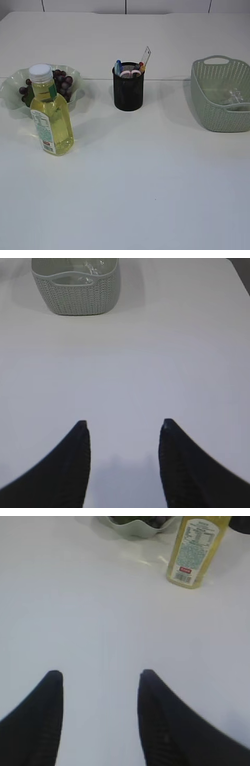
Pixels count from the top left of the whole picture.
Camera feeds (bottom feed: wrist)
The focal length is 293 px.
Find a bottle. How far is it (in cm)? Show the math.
Pixel: (200, 534)
Endpoints: (180, 523), (222, 537)
Size in the image = √((222 - 180)² + (537 - 523)²) = 44 px
Actual size ≈ 6.0 cm
Distance = focal length × actual size / size in the image = 293 × 6.0 / 44 = 40.0 cm
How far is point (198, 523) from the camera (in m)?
0.399
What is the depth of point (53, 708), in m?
0.096
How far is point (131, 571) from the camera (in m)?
0.507
